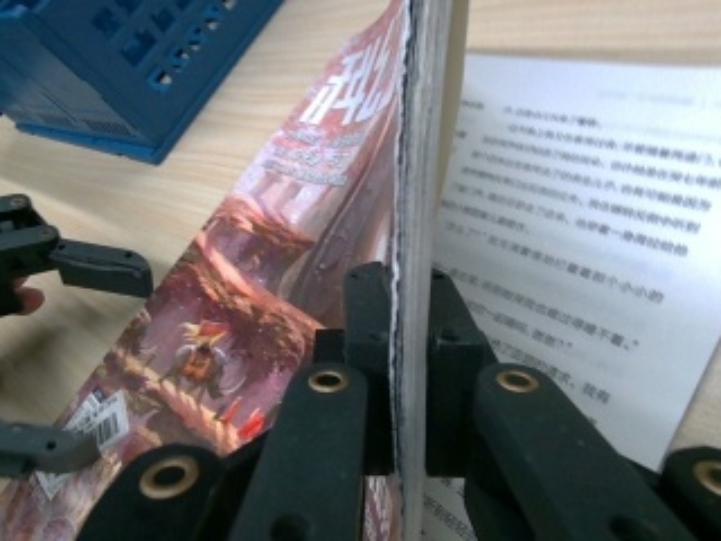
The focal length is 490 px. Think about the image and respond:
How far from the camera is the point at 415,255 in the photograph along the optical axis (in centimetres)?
7.0

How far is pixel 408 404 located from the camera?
0.074m

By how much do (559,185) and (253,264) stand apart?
0.114 metres

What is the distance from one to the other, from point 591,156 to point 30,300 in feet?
0.815

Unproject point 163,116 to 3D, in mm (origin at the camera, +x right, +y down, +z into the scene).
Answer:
(-113, -89, 278)

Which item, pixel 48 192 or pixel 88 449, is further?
pixel 48 192

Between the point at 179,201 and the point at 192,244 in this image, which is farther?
the point at 179,201

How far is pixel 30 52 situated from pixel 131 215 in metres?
0.095

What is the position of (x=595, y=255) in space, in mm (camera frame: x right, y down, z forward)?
(67, -4, 142)

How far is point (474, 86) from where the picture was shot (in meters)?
0.199

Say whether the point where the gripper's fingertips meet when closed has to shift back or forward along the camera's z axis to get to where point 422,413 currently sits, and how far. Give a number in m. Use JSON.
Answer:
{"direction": "back", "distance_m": 0.037}

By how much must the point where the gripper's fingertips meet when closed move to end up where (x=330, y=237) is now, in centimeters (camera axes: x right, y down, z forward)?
(-1.7, -1.8, 6.7)

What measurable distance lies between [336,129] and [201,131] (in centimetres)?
10.3

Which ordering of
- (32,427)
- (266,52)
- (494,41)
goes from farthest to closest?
1. (266,52)
2. (494,41)
3. (32,427)

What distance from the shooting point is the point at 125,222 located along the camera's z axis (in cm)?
26.7

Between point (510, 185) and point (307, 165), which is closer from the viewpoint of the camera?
point (510, 185)

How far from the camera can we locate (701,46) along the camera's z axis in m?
0.161

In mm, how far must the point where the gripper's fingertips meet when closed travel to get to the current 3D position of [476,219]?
67

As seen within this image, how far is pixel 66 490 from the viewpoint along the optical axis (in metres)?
0.180

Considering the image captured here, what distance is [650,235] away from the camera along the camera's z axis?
138 mm

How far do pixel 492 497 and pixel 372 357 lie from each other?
26 mm

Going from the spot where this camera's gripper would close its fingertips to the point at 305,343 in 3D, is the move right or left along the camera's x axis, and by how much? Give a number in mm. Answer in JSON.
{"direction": "left", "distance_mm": 24}

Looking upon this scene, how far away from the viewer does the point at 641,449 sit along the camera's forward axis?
4.47 inches

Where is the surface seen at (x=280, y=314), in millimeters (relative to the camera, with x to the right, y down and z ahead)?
(-28, 15, 172)

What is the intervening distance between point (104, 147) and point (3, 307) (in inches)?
5.34

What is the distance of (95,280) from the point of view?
0.209 meters

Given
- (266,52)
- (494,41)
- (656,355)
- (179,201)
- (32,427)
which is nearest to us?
(656,355)
